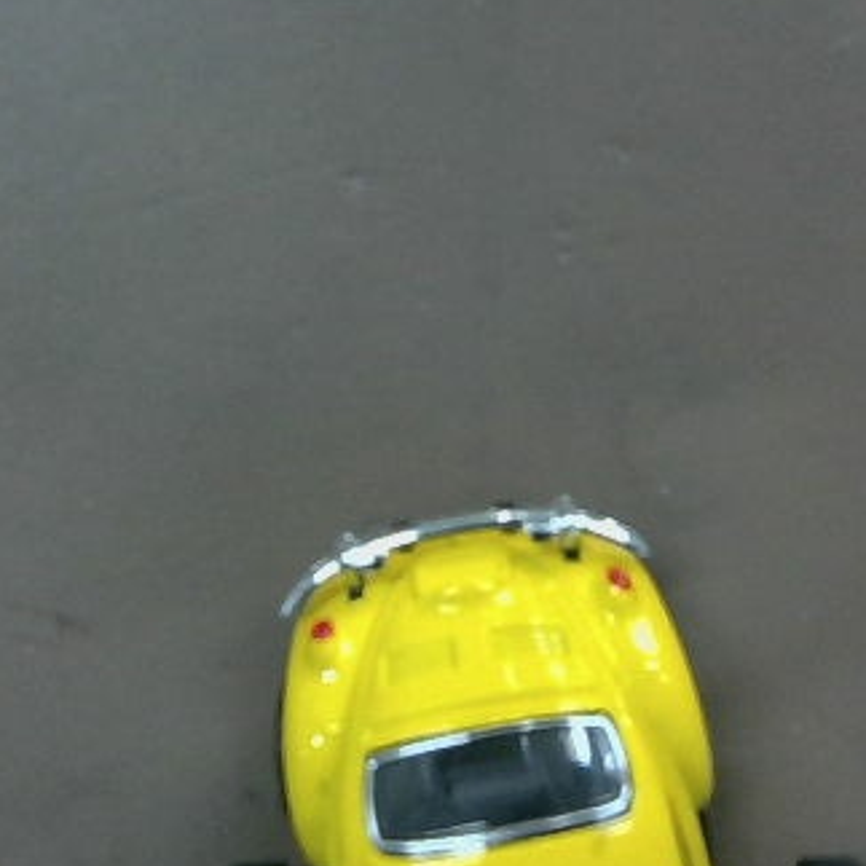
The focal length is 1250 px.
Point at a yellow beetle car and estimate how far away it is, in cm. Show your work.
Location: (500, 741)
Opposite edges: (304, 854), (708, 800)
Apparent size = √((708 − 304)² + (854 − 800)²) = 408 px
Actual size ≈ 4.4 cm
Distance from the camera = focal length × actual size / apparent size = 1250 × 4.4 / 408 = 13.5 cm
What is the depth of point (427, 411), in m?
0.15
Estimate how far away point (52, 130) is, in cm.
14.4
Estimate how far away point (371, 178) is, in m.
0.14
